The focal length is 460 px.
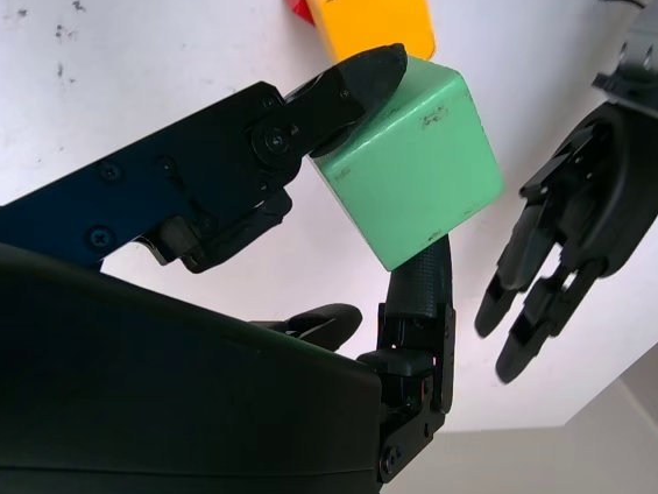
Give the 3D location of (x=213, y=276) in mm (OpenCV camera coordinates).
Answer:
(-109, 28, 437)

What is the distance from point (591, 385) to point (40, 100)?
87.0 cm

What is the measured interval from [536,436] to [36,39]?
0.940 m

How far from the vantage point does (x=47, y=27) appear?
0.275 meters

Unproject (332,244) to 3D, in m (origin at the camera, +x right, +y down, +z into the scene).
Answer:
(0.004, -0.003, 0.437)

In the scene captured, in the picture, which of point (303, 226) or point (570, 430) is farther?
point (570, 430)

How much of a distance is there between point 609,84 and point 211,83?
0.843 ft

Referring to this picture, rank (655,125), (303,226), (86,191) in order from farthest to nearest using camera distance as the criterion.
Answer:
(303,226) → (655,125) → (86,191)

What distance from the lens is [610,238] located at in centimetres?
27.7

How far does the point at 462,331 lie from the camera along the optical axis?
580mm

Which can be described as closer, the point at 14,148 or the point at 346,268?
the point at 14,148

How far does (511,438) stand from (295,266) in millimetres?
635

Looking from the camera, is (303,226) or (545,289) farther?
(303,226)

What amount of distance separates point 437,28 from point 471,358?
1.489 ft

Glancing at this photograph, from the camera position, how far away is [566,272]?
29.9 cm

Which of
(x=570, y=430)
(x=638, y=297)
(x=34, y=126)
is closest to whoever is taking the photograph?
(x=34, y=126)

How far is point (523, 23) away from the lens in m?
0.330

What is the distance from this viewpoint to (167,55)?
0.979 feet

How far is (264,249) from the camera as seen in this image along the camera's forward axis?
427 mm

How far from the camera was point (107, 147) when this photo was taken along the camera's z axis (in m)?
0.331

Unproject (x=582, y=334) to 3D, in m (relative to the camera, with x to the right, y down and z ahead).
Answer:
(0.370, 0.128, 0.650)

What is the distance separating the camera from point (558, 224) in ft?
0.914

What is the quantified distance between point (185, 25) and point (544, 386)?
28.87 inches
